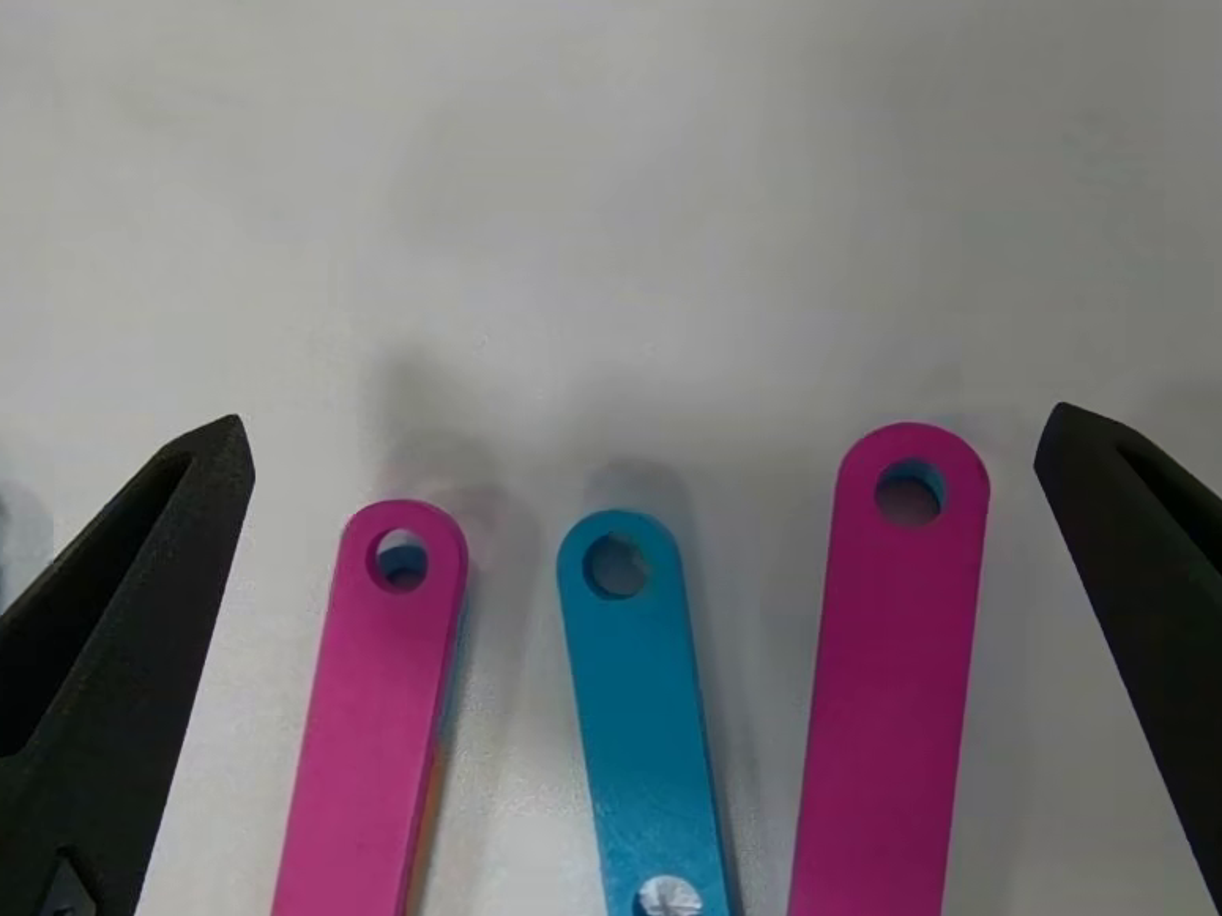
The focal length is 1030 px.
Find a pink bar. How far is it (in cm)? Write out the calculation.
Position in the image: (897, 568)
Opposite edges: (810, 722), (959, 738)
Span in pixels = √((959 - 810)² + (738 - 722)²) = 150 px
Real span ≈ 1.9 cm
Distance = focal length · real span / span in pixels = 1030 · 1.9 / 150 = 13.0 cm
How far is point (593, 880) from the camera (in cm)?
15.6
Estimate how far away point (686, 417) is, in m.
0.154
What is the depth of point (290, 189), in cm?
16.6
